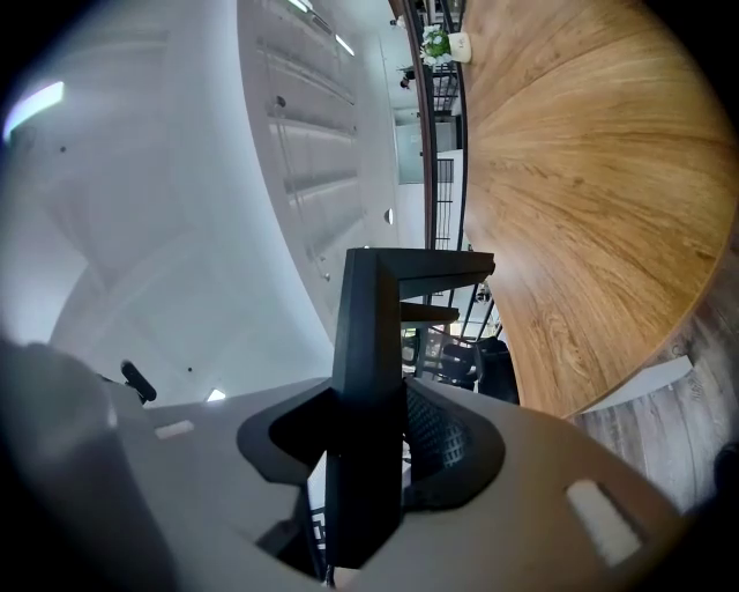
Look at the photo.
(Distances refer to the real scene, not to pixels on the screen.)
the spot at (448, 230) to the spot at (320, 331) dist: 6.07 meters
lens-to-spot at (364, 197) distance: 5.97 meters
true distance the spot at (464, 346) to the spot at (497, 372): 0.37 meters
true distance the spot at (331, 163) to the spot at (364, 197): 2.07 meters
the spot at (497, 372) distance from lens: 0.77 meters
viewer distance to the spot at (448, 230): 6.11 meters
